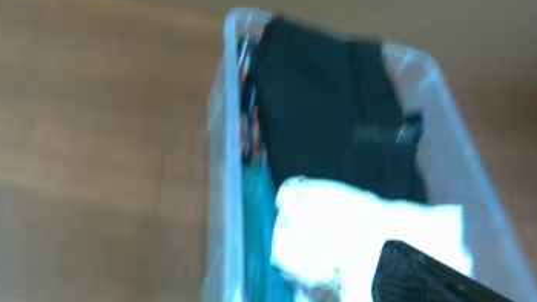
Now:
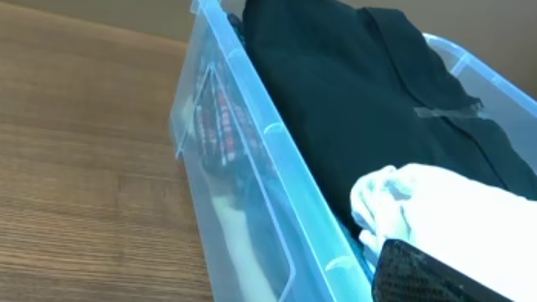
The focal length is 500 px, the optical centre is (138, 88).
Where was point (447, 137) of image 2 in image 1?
[365, 151]
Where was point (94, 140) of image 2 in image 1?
[154, 116]
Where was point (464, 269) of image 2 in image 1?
[314, 241]
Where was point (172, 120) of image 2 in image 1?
[209, 102]
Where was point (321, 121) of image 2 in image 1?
[283, 137]
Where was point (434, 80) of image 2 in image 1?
[384, 103]
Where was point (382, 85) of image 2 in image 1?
[343, 106]
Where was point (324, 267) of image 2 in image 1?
[228, 238]
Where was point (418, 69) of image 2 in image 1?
[374, 94]
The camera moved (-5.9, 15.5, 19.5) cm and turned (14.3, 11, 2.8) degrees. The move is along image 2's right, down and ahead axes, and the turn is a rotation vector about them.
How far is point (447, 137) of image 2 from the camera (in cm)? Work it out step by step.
In image 1: (365, 151)
Lens distortion: small
Without the rotation = (365, 151) rotated by (-14.3, -11, -2.8) degrees = (273, 267)
Disparity in x = 273 - 447 = -174 px
Pixels from centre = 273 - 138 = 135 px
Depth = (focal length * move right - pixels from centre * move ahead) / disparity = (500 * (-5.9) - 135 * 19.5) / (-174) = (-2950 - 2632.5) / (-174) = -5582.5 / (-174) = 32.1 cm
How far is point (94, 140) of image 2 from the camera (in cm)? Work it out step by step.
In image 1: (154, 116)
Lens distortion: small
Without the rotation = (154, 116) rotated by (-14.3, -11, -2.8) degrees = (60, 249)
Disparity in y = 249 - 140 = 109 px
Pixels from centre = 249 - 88 = 161 px
Depth = (focal length * move down - pixels from centre * move ahead) / disparity = (500 * 15.5 - 161 * 19.5) / 109 = (7750 - 3139.5) / 109 = 4610.5 / 109 = 42.3 cm
